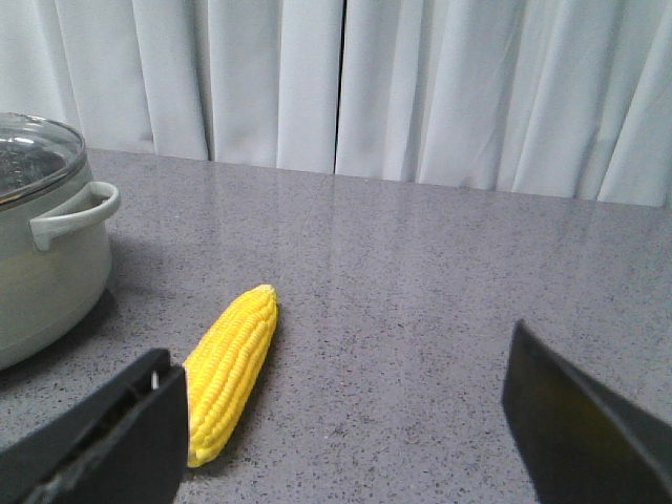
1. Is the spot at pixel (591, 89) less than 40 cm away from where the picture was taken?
no
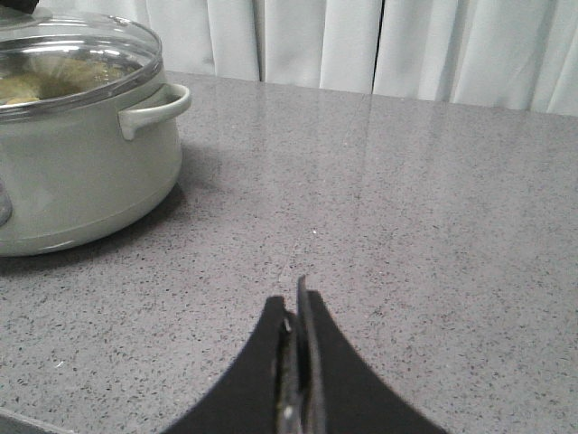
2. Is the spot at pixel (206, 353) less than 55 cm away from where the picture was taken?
yes
